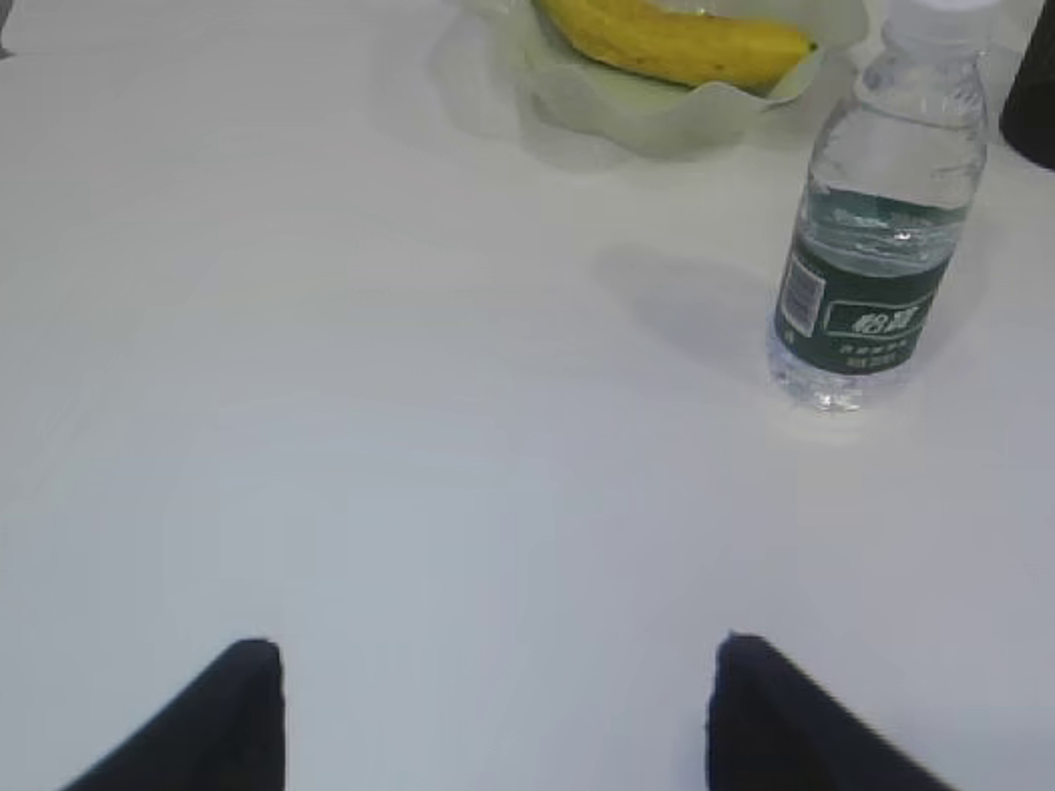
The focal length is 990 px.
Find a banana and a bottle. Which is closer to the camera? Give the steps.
Banana: pixel (644, 39), depth ≈ 55.5 cm
Bottle: pixel (899, 159), depth ≈ 33.2 cm
Compare the depths: 33.2 < 55.5
Closer: bottle
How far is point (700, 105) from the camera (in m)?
0.493
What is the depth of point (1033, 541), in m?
0.380
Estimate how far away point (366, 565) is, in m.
0.388
